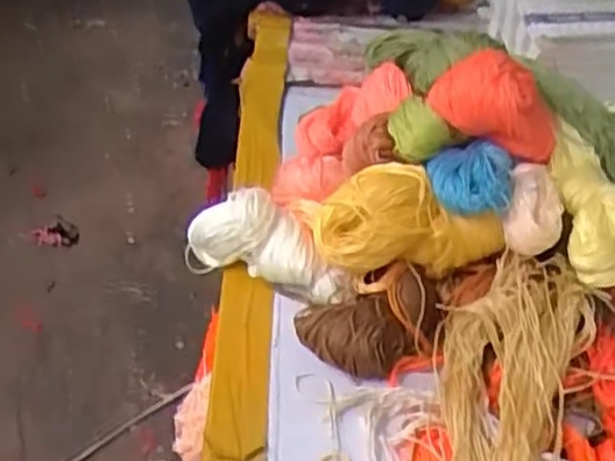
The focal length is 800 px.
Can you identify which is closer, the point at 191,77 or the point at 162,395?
the point at 162,395

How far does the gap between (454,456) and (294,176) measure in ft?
0.845

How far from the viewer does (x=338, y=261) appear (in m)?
0.545

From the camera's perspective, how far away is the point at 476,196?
0.544 metres

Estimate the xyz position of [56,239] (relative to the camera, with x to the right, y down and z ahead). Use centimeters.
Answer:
(-52.6, 1.8, 164.7)

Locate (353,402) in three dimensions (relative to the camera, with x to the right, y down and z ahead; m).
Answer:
(0.031, 0.114, 0.530)

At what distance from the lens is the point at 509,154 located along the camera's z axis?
0.582 metres

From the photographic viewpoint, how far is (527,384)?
1.703ft

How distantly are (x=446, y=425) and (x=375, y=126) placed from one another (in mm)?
224

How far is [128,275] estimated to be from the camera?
1.639 meters

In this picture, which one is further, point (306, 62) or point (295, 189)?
point (306, 62)

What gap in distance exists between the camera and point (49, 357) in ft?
5.188

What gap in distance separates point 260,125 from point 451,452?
0.524m

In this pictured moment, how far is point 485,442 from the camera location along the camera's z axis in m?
0.490

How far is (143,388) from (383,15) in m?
0.734

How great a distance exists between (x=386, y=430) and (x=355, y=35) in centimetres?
60.7

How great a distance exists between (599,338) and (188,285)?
0.959 m

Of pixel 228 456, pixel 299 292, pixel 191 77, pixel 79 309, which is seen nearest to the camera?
pixel 228 456

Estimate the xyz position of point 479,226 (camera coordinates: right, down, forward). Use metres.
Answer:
(0.118, -0.003, 0.553)

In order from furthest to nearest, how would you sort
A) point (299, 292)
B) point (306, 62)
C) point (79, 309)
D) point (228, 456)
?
point (79, 309) > point (306, 62) > point (299, 292) > point (228, 456)

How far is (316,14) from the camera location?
1021 millimetres

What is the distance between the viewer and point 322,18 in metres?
0.994

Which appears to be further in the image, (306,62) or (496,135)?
(306,62)
